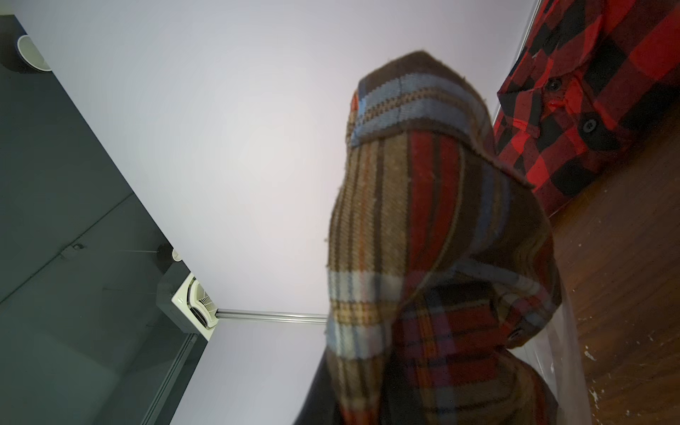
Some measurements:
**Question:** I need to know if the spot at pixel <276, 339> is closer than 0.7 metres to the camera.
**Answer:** No

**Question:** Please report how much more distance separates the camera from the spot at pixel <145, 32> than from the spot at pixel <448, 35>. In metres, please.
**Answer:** The depth of the spot at pixel <145, 32> exceeds that of the spot at pixel <448, 35> by 0.076 metres.

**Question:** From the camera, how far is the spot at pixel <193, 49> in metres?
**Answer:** The spot at pixel <193, 49> is at a depth of 0.472 metres.

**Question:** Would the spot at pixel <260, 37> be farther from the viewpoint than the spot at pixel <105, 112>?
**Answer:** No

